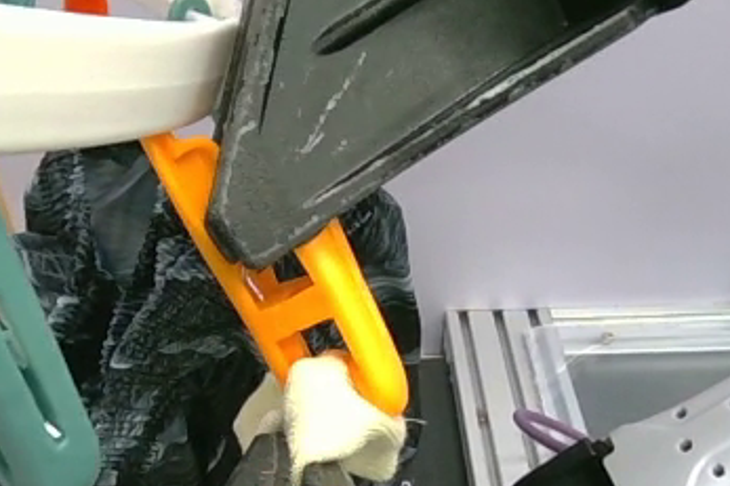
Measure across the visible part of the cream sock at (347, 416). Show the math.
Actual size ≈ 2.0 cm
Opposite edges: (282, 420), (391, 415)
Size in pixels = sqrt((391 - 282)^2 + (420 - 415)^2) = 109 px
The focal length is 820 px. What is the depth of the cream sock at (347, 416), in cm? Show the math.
Distance from the camera = focal length * actual size / size in pixels = 820 * 2.0 / 109 = 15.0 cm
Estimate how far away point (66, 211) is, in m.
0.314
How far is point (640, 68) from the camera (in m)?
0.554
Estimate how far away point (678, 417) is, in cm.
38.0
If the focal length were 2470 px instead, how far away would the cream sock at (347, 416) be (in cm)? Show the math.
Distance from the camera = focal length * actual size / size in pixels = 2470 * 2.0 / 109 = 45.3 cm
